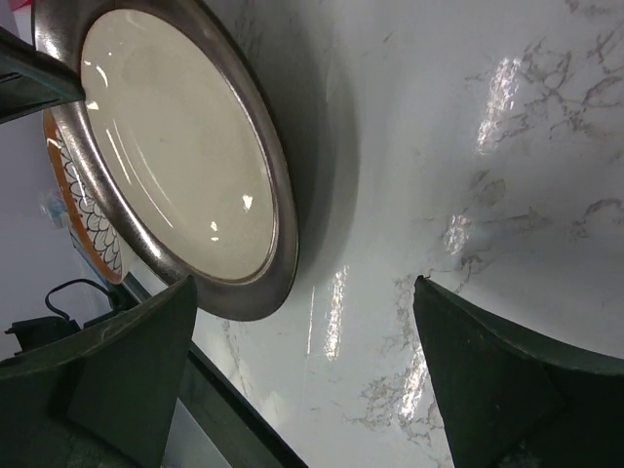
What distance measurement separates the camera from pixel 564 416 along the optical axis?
6.2cm

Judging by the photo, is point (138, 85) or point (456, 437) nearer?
point (456, 437)

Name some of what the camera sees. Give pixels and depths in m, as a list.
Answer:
- metal plate (176, 146): 0.247 m

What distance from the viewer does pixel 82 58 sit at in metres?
0.240

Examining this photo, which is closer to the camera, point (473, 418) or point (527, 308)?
point (473, 418)

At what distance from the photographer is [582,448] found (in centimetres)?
6.1

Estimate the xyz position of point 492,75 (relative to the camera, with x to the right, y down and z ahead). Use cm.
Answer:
(5.9, -5.1, 12.2)

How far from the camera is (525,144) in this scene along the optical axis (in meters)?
0.122

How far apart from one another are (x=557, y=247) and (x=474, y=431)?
0.067 meters

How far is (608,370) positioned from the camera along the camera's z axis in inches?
2.40

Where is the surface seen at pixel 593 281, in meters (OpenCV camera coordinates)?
(0.091, 0.015, 0.121)

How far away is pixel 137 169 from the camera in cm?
28.7

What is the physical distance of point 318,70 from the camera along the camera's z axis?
17.2 cm

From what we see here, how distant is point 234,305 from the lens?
10.14 inches

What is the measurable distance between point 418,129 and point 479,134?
0.024 metres

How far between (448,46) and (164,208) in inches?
9.09

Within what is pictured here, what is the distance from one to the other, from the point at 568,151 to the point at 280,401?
0.279 meters

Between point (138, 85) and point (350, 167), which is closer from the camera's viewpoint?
point (350, 167)
